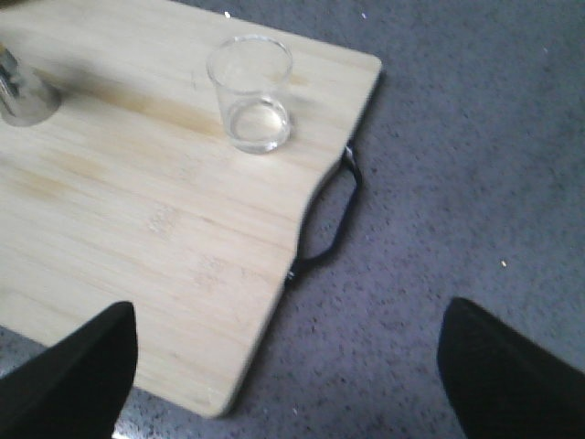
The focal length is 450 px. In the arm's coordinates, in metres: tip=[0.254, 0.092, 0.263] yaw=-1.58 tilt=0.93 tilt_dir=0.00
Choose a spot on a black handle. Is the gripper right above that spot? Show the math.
Black handle: at (303, 264)
Where the gripper would land: (307, 416)
Offset right in the image ≈ 0.002 m
Offset up in the image ≈ 0.079 m
Image right, in the arm's axes = (cos(yaw), sin(yaw)) = (cos(-1.58), sin(-1.58)) = (-0.009, -1.000)
Image up, in the arm's axes = (-sin(yaw), cos(yaw)) = (1.000, -0.009)
Move = offset right · image right + offset up · image up = 0.002 · (-0.009, -1.000) + 0.079 · (1.000, -0.009) = (0.079, -0.003) m
Goal = tip + move = (0.254, 0.092) + (0.079, -0.003) = (0.333, 0.089) m
Length of the move = √(0.079² + (-0.003)²) = 0.079 m
Lined up (within 0.02 m)? 0.079 ≥ 0.02, so no
